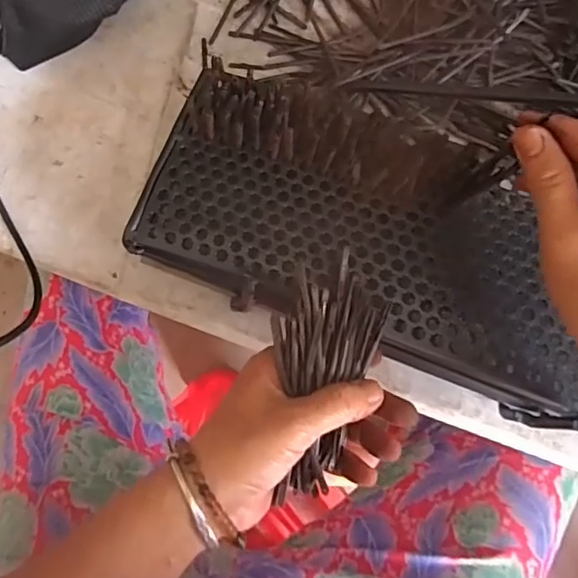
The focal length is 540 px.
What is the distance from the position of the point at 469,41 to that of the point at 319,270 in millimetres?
270

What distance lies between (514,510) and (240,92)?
1.292 ft

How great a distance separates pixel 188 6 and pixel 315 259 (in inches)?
10.75

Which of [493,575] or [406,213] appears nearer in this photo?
[406,213]

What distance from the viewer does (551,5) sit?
0.46 metres

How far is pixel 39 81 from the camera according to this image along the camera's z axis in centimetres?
42.2

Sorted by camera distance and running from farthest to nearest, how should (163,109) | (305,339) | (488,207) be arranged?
(163,109)
(488,207)
(305,339)

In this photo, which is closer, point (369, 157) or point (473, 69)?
point (369, 157)

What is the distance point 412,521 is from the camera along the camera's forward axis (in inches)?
19.41

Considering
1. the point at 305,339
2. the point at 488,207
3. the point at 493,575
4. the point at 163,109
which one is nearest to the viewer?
the point at 305,339

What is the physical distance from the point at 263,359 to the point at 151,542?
107 millimetres

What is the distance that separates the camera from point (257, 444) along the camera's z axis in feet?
0.97

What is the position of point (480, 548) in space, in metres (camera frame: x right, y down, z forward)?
(0.143, 0.192, 0.480)

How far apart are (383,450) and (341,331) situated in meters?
0.07

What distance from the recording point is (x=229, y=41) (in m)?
0.44

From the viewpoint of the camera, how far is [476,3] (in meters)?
0.46

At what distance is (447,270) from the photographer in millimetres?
355

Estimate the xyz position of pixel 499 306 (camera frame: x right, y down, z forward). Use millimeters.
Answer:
(128, 7, 361)

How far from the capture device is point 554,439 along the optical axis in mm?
442

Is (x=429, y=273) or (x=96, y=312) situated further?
(x=96, y=312)

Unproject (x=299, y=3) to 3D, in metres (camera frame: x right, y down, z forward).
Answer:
(0.010, -0.264, 0.462)

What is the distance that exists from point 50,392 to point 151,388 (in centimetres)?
9.1

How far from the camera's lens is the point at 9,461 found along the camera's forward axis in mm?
456
